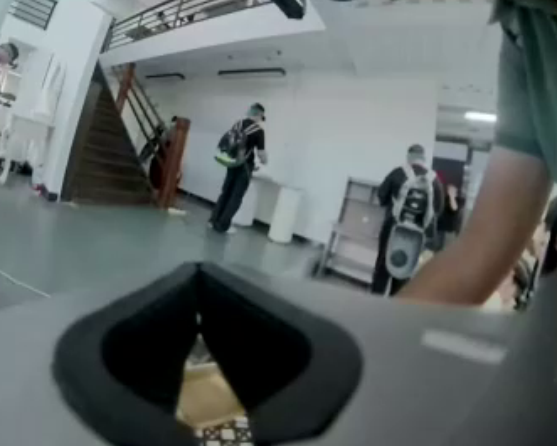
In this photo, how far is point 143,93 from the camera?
3.55 m

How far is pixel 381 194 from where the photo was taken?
311.4 cm

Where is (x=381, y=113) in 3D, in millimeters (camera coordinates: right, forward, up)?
(1538, 3509, 1438)

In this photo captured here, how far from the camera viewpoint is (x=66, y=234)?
1466 millimetres

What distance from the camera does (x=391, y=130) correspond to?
3513mm

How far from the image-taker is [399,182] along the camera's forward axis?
113.55 inches

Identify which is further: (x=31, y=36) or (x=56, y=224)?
(x=31, y=36)

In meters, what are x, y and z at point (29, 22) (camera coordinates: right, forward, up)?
(-5.391, 2.567, 4.283)

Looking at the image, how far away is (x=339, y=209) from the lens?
3.83m

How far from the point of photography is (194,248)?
2.32 metres

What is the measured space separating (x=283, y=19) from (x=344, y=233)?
2817 mm

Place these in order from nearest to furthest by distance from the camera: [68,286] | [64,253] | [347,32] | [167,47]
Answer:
[68,286], [64,253], [347,32], [167,47]

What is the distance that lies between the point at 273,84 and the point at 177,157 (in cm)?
209.8

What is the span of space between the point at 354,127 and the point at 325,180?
0.88 meters

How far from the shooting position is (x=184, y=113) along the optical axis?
460.4 centimetres

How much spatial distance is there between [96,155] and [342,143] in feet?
11.59

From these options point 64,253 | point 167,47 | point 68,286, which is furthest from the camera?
point 167,47

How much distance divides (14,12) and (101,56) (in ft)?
8.40

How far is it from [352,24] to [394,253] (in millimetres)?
2262

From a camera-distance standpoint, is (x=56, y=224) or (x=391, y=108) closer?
(x=56, y=224)

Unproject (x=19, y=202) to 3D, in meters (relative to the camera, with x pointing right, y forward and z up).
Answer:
(-2.175, 1.471, -0.001)

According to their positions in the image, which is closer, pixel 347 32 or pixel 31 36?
pixel 347 32

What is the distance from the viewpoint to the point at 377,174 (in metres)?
3.64
